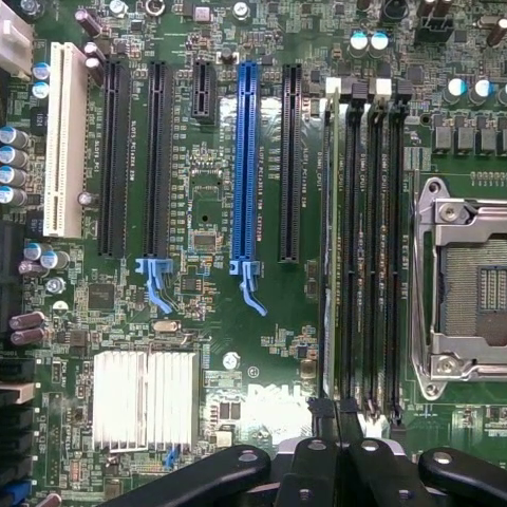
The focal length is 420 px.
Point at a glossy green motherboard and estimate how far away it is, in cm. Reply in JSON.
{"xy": [209, 317], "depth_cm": 19.6}
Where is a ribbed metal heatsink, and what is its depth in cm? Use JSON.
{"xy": [146, 399], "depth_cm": 18.6}
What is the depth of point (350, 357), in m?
0.19
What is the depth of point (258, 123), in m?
0.20
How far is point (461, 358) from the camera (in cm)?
19.2
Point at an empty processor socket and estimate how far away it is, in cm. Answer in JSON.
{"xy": [494, 285], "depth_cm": 19.5}
